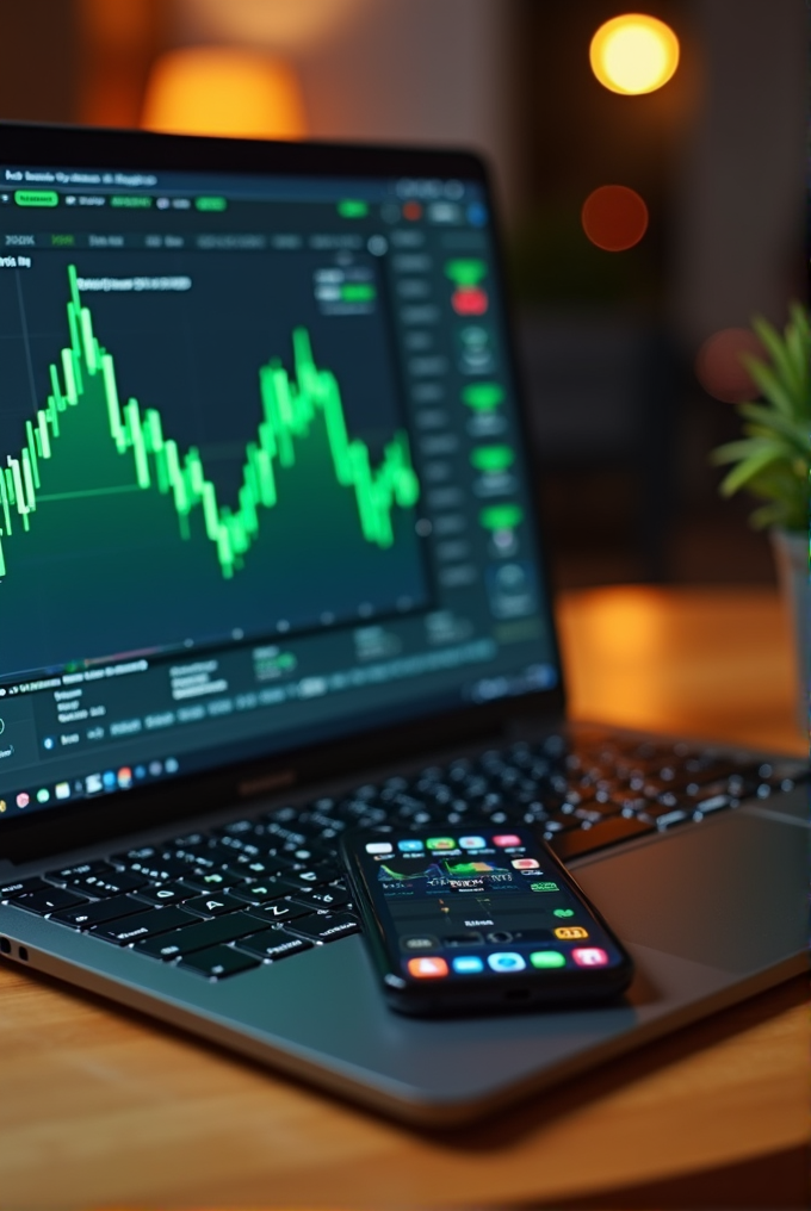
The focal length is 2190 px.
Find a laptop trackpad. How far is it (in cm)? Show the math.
Location: (710, 892)
Opposite edges: (588, 894), (804, 889)
Size in pixels = √((804 - 588)² + (894 - 889)²) = 216 px
Real size ≈ 8.1 cm
Depth = focal length × real size / size in pixels = 2190 × 8.1 / 216 = 82.1 cm
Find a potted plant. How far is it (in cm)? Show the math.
Location: (782, 466)
Opposite edges: (763, 321), (804, 725)
Size in pixels = √((804 - 763)² + (725 - 321)²) = 406 px
Real size ≈ 19.2 cm
Depth = focal length × real size / size in pixels = 2190 × 19.2 / 406 = 103.6 cm
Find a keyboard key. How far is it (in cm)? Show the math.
Location: (198, 935)
Opposite edges: (137, 950), (254, 920)
Size in pixels = √((254 - 137)² + (950 - 920)²) = 121 px
Real size ≈ 4.3 cm
Depth = focal length × real size / size in pixels = 2190 × 4.3 / 121 = 77.8 cm
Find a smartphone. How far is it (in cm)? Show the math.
Location: (477, 920)
Opposite edges: (347, 873), (631, 974)
Size in pixels = √((631 - 347)² + (974 - 873)²) = 301 px
Real size ≈ 10.3 cm
Depth = focal length × real size / size in pixels = 2190 × 10.3 / 301 = 74.9 cm
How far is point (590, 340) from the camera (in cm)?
302.6
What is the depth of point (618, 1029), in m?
0.706
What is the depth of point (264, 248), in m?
0.982
